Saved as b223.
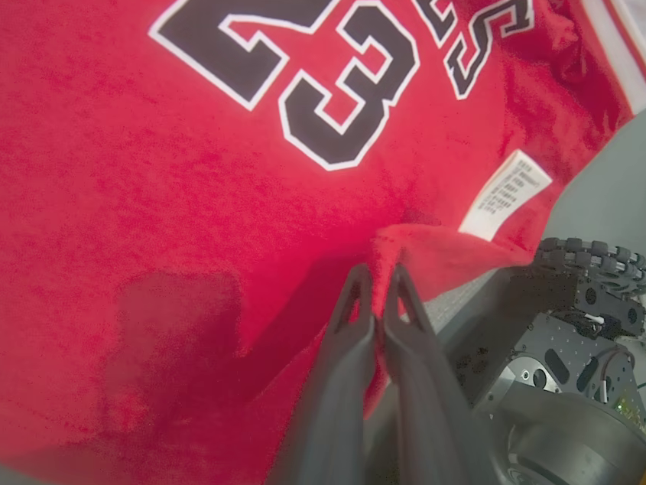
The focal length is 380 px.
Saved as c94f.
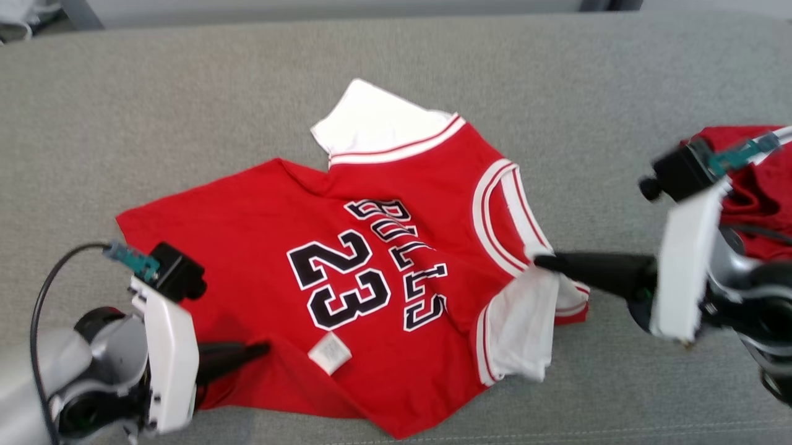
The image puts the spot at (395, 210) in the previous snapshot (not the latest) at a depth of 0.176 m.
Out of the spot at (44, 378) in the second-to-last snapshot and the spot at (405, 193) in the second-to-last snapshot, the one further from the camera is the spot at (405, 193) in the second-to-last snapshot.
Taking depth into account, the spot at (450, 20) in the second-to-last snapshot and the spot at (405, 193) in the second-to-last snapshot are 0.092 m apart.
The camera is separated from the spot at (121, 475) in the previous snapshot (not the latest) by 0.141 m.
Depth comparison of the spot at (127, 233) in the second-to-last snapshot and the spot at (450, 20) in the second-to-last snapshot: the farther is the spot at (450, 20) in the second-to-last snapshot.
